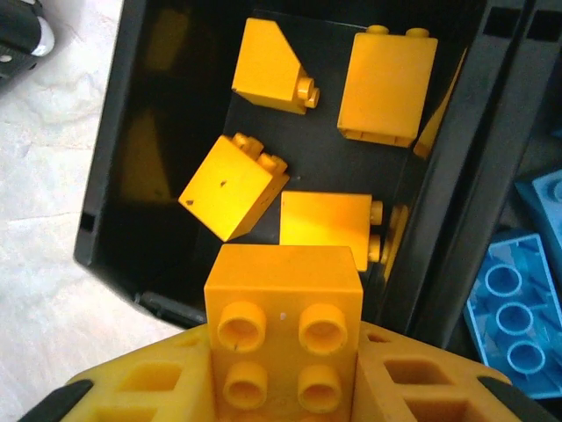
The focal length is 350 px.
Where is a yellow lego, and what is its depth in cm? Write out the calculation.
Position in the image: (237, 182)
Opposite edges: (204, 224), (263, 146)
Span in pixels = sqrt((263 - 204)**2 + (224 - 146)**2) = 98 px
Physical span ~ 4.8 cm
Distance = focal length * physical span / span in pixels = 350 * 4.8 / 98 = 17.1 cm
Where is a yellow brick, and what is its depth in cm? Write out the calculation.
Position in the image: (284, 303)
Opposite edges: (209, 332), (357, 334)
Span in pixels = sqrt((357 - 209)**2 + (334 - 332)**2) = 148 px
Physical span ~ 3.1 cm
Distance = focal length * physical span / span in pixels = 350 * 3.1 / 148 = 7.3 cm
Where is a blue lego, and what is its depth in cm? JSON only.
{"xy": [512, 311], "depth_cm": 14.1}
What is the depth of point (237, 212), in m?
0.158
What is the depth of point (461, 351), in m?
0.163
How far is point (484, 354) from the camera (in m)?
0.140
